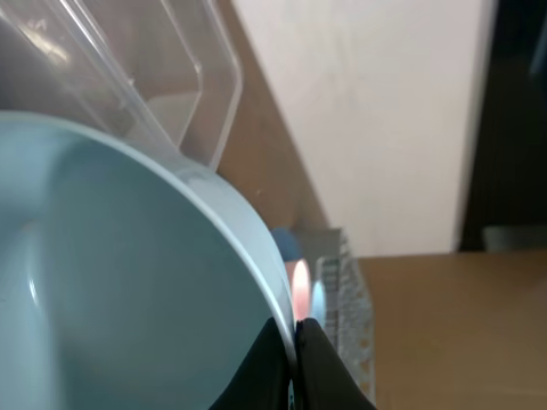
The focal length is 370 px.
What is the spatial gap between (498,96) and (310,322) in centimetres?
72.7

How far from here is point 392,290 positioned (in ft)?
3.855

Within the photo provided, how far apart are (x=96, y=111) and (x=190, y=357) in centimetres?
22.3

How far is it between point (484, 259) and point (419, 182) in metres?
0.448

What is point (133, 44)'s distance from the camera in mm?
299

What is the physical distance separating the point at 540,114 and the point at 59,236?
823mm

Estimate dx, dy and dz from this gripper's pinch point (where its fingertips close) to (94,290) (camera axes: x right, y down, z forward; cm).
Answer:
(-6.9, -0.2, 4.4)

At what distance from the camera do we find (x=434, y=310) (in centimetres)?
109.9

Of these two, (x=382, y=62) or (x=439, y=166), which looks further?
(x=439, y=166)

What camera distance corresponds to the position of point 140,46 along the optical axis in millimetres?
299

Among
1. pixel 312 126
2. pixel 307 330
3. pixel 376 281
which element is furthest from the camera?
pixel 376 281

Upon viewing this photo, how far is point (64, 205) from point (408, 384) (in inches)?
44.01

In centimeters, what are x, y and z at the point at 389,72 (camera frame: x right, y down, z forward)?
(20.0, -23.0, 63.1)

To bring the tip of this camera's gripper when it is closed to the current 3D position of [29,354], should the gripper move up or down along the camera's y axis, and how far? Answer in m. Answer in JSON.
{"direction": "down", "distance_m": 0.019}

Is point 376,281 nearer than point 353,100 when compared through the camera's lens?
No

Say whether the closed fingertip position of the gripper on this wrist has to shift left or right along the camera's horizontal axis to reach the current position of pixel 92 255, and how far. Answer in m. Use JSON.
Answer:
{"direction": "left", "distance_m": 0.068}

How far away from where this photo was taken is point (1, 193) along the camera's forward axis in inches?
4.57

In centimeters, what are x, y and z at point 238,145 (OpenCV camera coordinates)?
(-4.9, -8.5, 53.2)

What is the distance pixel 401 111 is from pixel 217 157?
1.807 ft

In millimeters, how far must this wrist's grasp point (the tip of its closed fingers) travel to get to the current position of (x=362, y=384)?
1005

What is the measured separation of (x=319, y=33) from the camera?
0.585 meters

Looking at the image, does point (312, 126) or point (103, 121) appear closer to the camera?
point (103, 121)

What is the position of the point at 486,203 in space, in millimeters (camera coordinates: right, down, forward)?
(556, -5, 942)

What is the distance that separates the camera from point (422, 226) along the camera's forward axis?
1070 mm

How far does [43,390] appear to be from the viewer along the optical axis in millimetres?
134

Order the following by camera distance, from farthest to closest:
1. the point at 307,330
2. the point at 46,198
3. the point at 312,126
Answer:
the point at 312,126
the point at 46,198
the point at 307,330

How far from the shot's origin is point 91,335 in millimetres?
143
